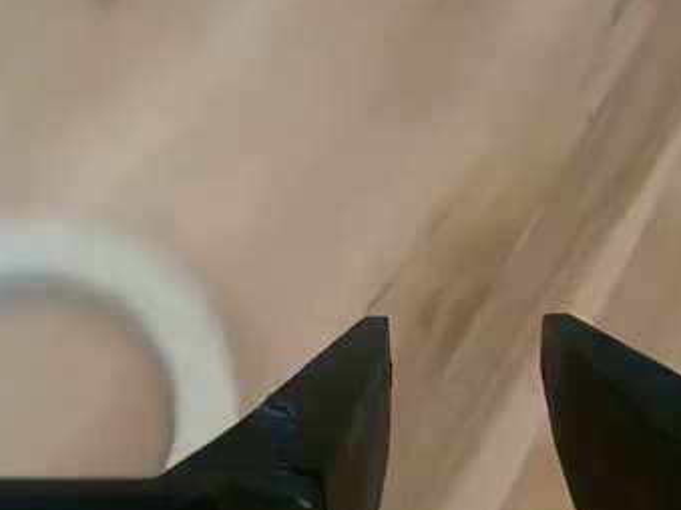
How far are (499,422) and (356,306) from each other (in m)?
0.069

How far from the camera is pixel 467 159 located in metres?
0.252

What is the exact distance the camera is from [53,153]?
0.218 meters

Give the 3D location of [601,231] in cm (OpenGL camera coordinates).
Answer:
(10.9, 1.0, -26.1)

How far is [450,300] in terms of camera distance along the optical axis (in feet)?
0.792

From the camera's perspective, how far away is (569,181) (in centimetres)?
26.2

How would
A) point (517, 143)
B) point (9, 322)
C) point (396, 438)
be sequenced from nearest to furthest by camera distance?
1. point (9, 322)
2. point (396, 438)
3. point (517, 143)

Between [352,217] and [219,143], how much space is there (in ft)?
0.174

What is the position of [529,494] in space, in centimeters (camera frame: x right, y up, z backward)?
(7.0, -8.9, -23.7)

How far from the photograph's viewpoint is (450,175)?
0.249m

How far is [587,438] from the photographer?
82 millimetres

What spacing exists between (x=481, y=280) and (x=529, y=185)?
45mm

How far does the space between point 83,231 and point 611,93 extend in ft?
0.716

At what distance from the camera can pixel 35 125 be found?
0.714ft

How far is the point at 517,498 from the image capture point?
0.236 metres

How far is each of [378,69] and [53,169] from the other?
0.392 ft

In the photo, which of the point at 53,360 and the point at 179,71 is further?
the point at 179,71

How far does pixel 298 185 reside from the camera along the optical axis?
23.5 cm

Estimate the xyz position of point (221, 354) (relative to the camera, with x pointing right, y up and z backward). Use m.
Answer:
(-0.038, -0.033, -0.220)

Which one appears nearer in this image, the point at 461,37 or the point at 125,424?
the point at 125,424

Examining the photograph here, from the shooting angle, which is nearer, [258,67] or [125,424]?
[125,424]

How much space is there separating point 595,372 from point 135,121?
0.187 metres

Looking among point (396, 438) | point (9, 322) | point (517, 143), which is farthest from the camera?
point (517, 143)
